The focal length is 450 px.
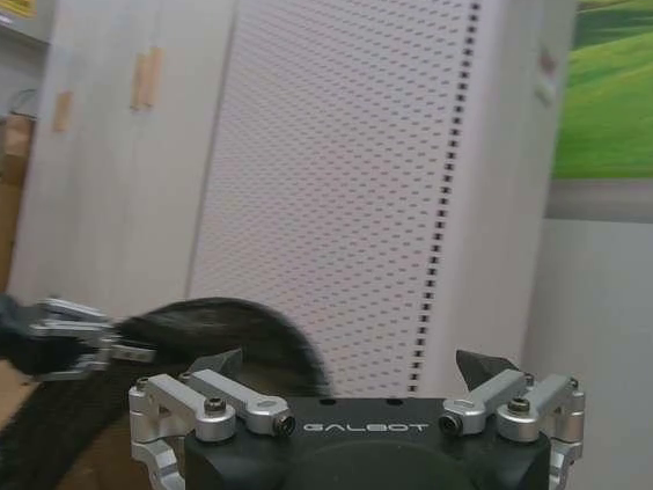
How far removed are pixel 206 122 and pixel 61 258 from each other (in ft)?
3.067

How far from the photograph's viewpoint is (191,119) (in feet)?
3.428

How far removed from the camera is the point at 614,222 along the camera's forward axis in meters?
0.871

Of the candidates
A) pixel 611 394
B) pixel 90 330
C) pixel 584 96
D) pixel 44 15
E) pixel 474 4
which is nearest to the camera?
pixel 90 330

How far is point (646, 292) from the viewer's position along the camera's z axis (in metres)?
0.820

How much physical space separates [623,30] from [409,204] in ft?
2.336

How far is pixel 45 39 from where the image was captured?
2.429 metres

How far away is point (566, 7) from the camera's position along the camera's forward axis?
2.286ft

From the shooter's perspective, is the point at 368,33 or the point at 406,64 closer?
the point at 406,64

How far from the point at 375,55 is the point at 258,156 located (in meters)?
0.265

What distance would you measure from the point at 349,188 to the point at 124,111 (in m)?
1.001

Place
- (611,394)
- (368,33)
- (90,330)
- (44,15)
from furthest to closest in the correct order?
1. (44,15)
2. (611,394)
3. (368,33)
4. (90,330)

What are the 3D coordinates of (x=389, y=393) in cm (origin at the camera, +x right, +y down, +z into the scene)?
(7.7, 18.1, 54.8)

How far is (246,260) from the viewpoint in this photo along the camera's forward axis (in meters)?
0.768

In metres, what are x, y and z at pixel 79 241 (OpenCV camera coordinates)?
(-0.807, -0.011, 1.474)

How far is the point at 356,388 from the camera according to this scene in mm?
577

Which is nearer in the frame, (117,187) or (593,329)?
(593,329)

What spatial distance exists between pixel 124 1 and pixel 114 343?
1.518 meters

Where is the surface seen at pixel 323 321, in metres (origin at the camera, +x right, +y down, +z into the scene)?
(-0.004, 0.107, 0.629)

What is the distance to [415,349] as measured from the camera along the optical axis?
1.736 feet

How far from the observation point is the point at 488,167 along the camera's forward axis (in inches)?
21.53

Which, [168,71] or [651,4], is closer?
[651,4]

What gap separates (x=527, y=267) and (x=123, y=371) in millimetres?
584
